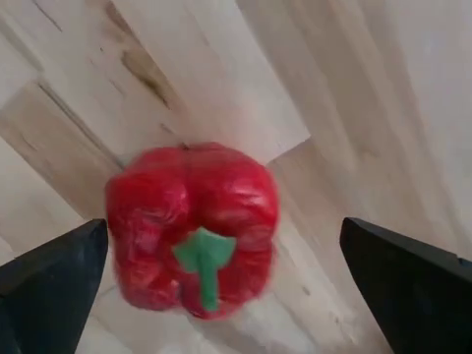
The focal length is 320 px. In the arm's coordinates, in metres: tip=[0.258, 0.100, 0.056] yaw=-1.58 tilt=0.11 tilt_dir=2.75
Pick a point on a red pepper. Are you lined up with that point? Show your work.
Red pepper: pixel (194, 228)
Where the gripper would land: (231, 233)
Gap right in the image ≈ -0.012 m
Gap up in the image ≈ 0.004 m
Image right, in the arm's axes = (cos(yaw), sin(yaw)) = (cos(-1.58), sin(-1.58)) = (-0.009, -1.000)
Image up, in the arm's axes = (-sin(yaw), cos(yaw)) = (1.000, -0.009)
Move = gap right · image right + gap up · image up = -0.012 · (-0.009, -1.000) + 0.004 · (1.000, -0.009) = (0.004, 0.012) m
Target = tip + move = (0.258, 0.100) + (0.004, 0.012) = (0.262, 0.112) m
Length of the move = √(0.004² + 0.012²) = 0.013 m
Lined up (within 0.02 m)? 0.013 < 0.02, so yes
